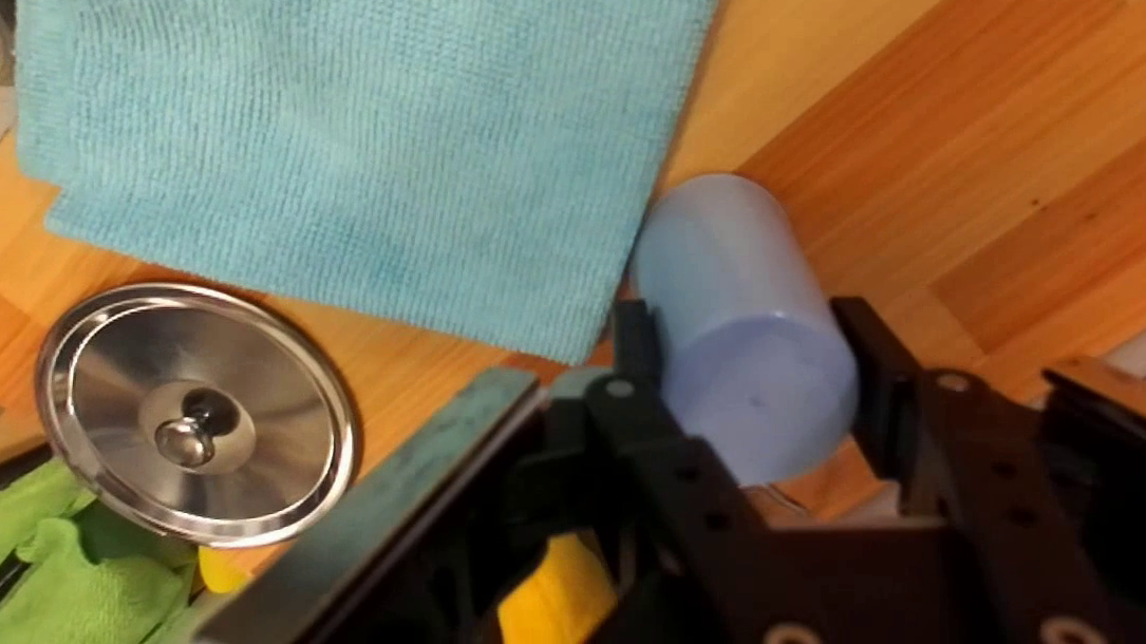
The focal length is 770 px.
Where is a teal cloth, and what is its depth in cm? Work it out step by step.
Pixel: (357, 72)
Edge pixels: (19, 122), (675, 122)
Size in the image = 675 − 19 = 656 px
Physical size ≈ 16.5 cm
Distance from the camera = focal length × physical size / size in the image = 770 × 16.5 / 656 = 19.4 cm
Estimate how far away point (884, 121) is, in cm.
19.0
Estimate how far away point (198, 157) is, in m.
0.196
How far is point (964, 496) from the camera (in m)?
0.091
